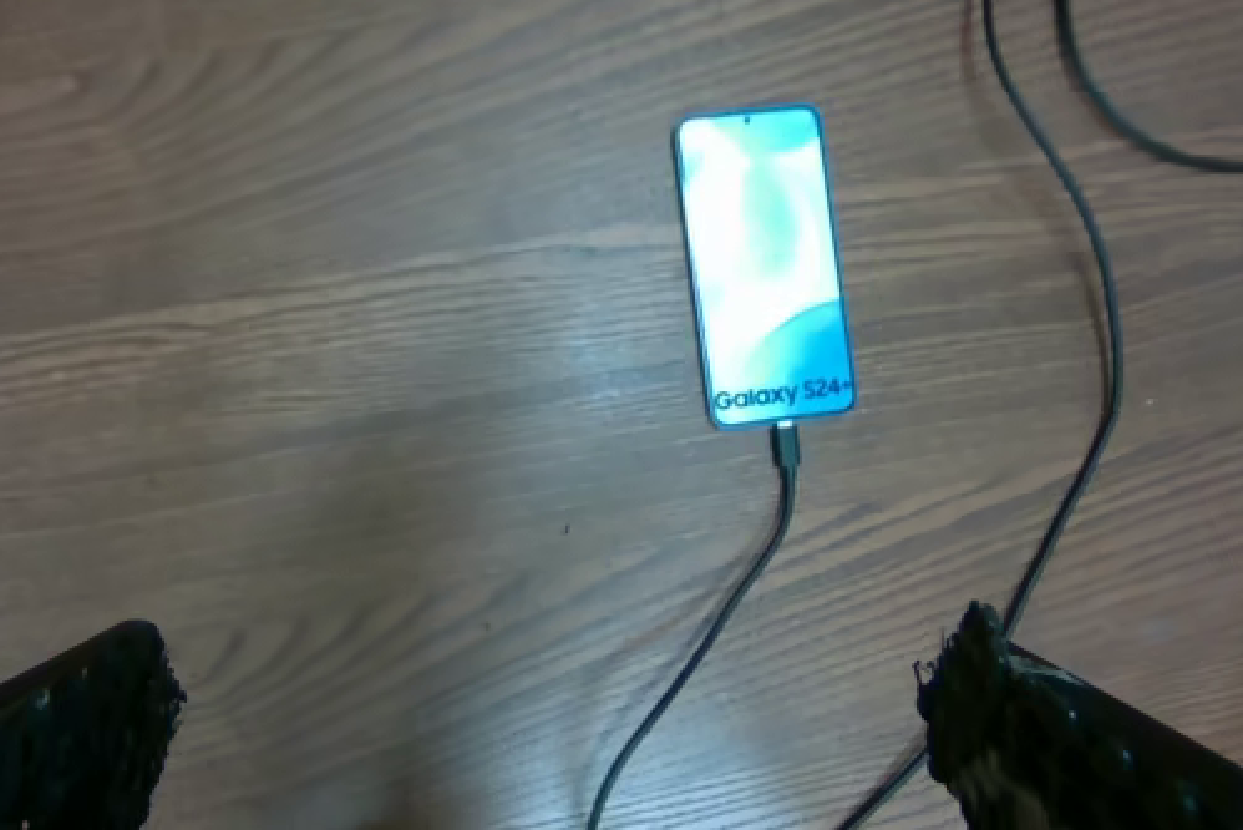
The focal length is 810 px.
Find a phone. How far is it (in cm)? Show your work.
Location: (768, 267)
Edges: (743, 111), (785, 420)
Size in the image = √((785 - 743)² + (420 - 111)²) = 312 px
Actual size ≈ 15.8 cm
Distance = focal length · actual size / size in the image = 810 · 15.8 / 312 = 41.0 cm
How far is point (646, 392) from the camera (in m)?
0.411
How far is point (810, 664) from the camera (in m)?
0.413
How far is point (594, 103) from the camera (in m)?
0.413
